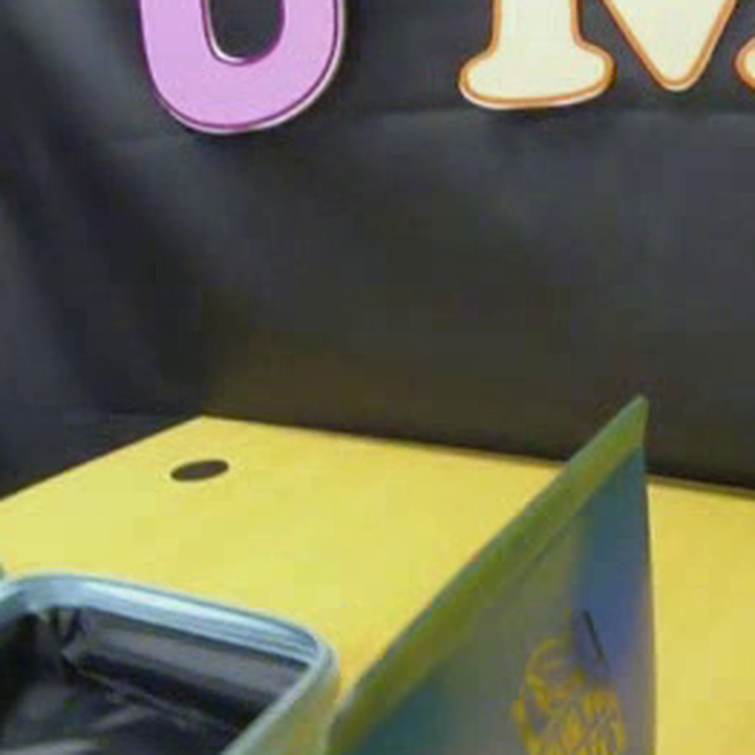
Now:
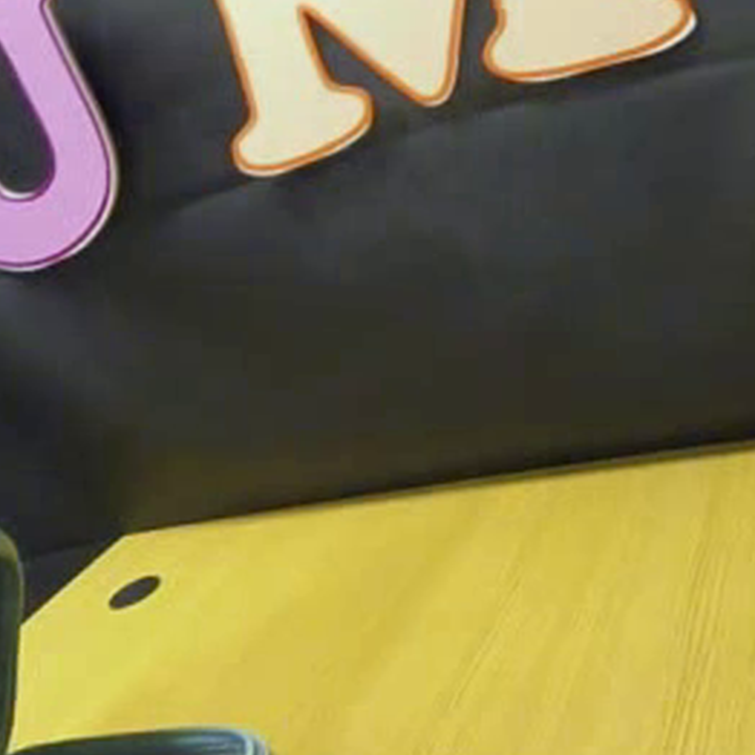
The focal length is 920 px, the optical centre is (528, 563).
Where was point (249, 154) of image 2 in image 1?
[475, 82]
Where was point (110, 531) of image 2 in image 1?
[194, 408]
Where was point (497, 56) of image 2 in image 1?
[749, 62]
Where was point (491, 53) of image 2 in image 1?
[745, 58]
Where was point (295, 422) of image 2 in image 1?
[422, 358]
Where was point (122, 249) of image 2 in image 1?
[313, 138]
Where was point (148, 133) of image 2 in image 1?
[382, 36]
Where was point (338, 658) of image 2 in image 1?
[392, 595]
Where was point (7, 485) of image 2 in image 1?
[107, 335]
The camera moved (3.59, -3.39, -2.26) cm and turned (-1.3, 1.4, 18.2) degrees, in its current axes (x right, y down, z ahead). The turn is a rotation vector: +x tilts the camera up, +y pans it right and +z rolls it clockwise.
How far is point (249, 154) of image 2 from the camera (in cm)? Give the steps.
Match in image 1: (475, 82)
Lens distortion: too large to triangulate
Depth ≈ 65.9 cm
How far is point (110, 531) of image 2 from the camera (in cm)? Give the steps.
Match in image 1: (194, 408)
Lens distortion: too large to triangulate
Depth ≈ 91.1 cm
